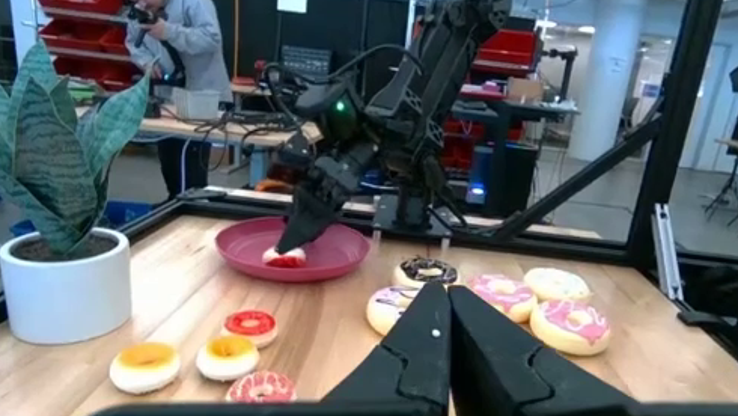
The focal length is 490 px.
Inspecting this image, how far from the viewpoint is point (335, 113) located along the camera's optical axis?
0.62 meters

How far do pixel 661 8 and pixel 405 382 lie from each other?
532.8 cm

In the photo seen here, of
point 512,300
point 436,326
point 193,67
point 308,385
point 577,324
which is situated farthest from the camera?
point 193,67

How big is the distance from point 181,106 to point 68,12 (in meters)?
2.32

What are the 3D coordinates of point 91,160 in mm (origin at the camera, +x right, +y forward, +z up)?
(-233, 428, 40)

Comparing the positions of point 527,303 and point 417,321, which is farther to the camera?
point 527,303

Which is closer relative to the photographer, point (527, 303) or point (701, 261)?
point (527, 303)

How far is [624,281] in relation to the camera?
670 mm

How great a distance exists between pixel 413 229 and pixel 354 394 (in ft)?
2.28

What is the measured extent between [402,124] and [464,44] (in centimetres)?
17.2

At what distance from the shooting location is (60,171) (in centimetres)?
39.1

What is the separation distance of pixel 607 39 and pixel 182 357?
15.918ft

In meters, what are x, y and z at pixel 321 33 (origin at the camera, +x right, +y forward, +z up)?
(-0.375, 4.034, 1.404)

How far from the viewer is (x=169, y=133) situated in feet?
6.49

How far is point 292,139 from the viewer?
2.079 ft

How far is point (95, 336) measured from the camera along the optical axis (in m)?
0.44

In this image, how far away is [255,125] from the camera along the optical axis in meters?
2.13

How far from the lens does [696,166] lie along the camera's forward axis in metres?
4.36

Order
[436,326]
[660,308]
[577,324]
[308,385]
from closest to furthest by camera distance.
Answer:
[436,326] < [308,385] < [577,324] < [660,308]

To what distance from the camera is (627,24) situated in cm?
430.2

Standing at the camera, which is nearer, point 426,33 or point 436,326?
point 436,326

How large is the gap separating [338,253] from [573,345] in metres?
0.32

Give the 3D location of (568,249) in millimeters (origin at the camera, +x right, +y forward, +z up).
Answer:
(314, 744, -65)
